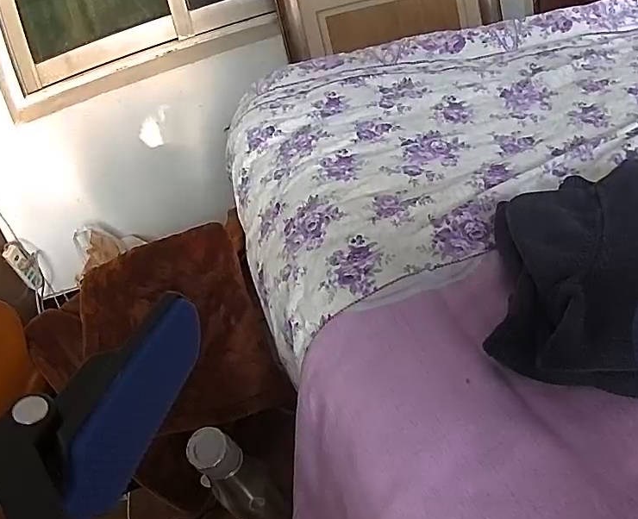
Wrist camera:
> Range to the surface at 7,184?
~141 cm.
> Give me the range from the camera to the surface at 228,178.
~159 cm.
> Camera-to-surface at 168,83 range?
~139 cm.
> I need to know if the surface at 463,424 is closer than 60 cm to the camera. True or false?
True.
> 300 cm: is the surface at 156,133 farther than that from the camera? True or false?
False.
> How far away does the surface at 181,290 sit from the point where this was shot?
~64 cm.
